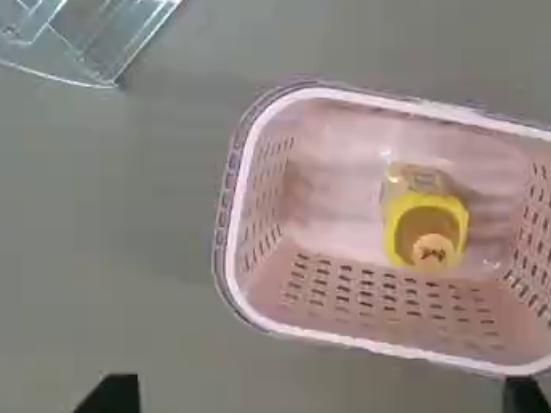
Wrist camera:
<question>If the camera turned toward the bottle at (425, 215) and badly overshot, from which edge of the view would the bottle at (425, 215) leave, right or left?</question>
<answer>left</answer>
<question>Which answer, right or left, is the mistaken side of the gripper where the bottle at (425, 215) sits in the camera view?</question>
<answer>left</answer>
